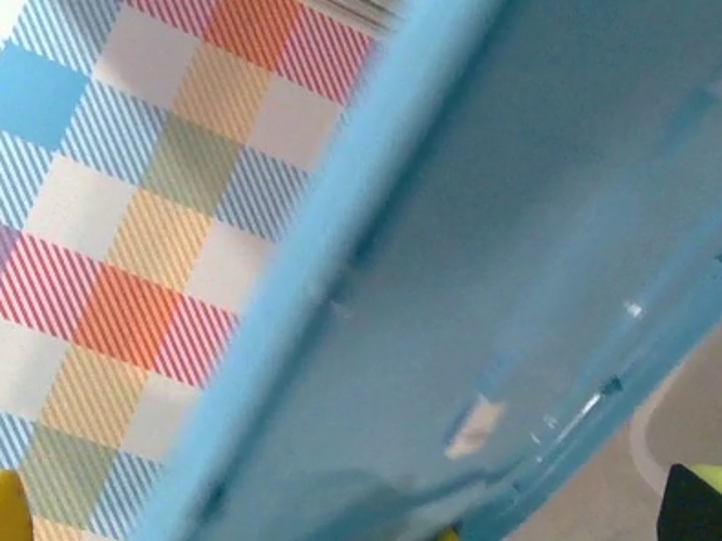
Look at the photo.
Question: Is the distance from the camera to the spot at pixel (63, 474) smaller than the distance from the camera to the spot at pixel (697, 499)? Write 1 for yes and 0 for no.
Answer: 0

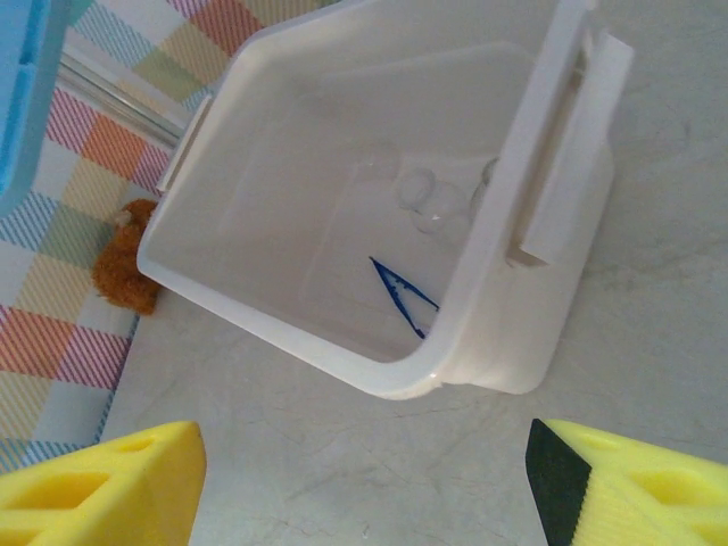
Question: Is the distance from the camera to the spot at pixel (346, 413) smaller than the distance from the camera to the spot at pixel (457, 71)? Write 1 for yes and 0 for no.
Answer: 0

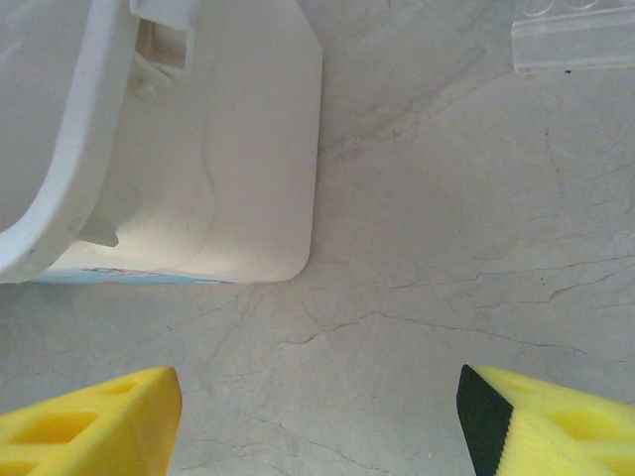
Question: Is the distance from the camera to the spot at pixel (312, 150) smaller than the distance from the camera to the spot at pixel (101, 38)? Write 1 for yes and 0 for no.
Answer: 0

